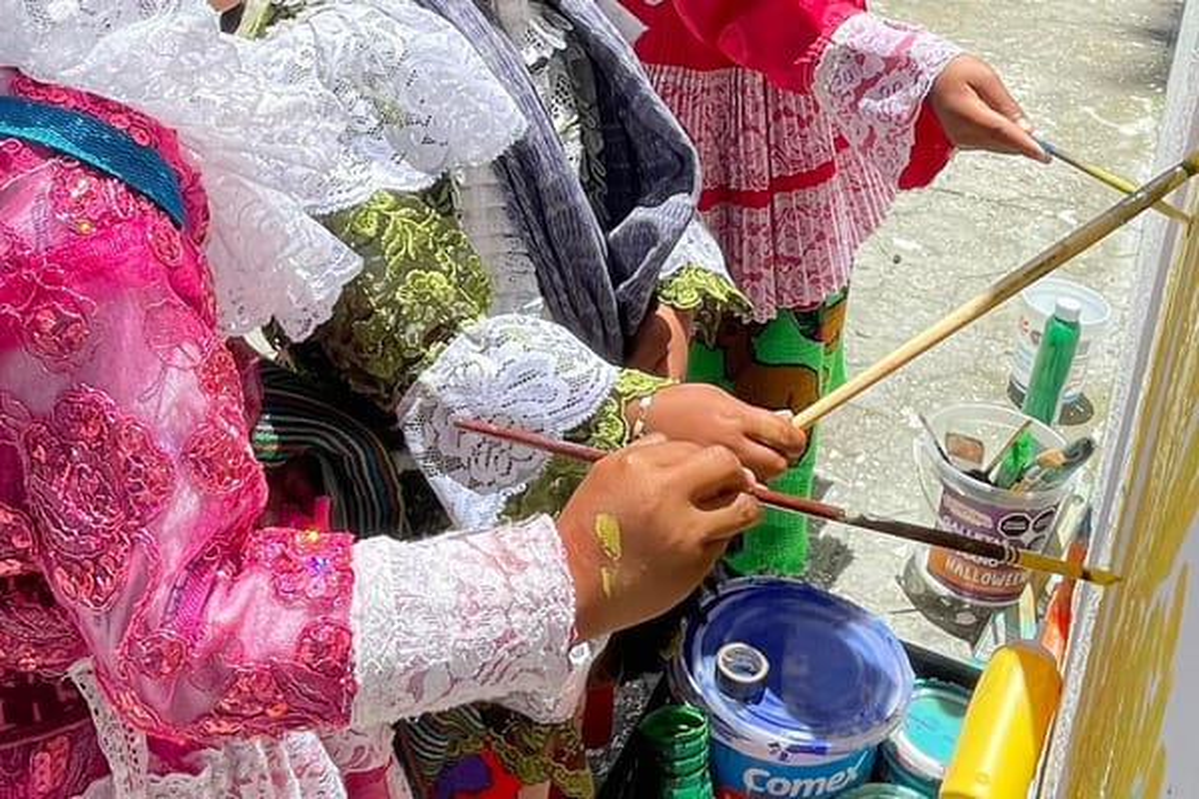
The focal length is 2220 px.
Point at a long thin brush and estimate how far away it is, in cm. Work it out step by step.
Location: (832, 510)
Opposite edges: (460, 420), (1114, 582)
Apparent span = √((1114 - 460)² + (582 - 420)²) = 674 px
True span ≈ 32.5 cm
Depth = focal length · true span / apparent span = 2220 · 32.5 / 674 = 107.0 cm
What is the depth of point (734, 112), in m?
1.589
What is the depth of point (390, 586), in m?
1.089
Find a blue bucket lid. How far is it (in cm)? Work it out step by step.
Location: (806, 666)
Opposite edges: (690, 624), (906, 708)
Apparent span = √((906 - 690)² + (708 - 624)²) = 232 px
True span ≈ 16.3 cm
Depth = focal length · true span / apparent span = 2220 · 16.3 / 232 = 156.0 cm
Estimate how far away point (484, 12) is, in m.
1.300
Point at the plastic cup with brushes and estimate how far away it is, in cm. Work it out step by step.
Location: (986, 508)
Opposite edges: (946, 628), (1020, 412)
Apparent span = √((1020 - 946)² + (628 - 412)²) = 228 px
True span ≈ 18.2 cm
Depth = focal length · true span / apparent span = 2220 · 18.2 / 228 = 177.2 cm
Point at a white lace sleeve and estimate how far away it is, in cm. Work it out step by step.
Location: (466, 624)
Opposite edges: (354, 632), (572, 620)
Apparent span = √((572 - 354)² + (632 - 620)²) = 218 px
True span ≈ 10.8 cm
Depth = focal length · true span / apparent span = 2220 · 10.8 / 218 = 110.0 cm
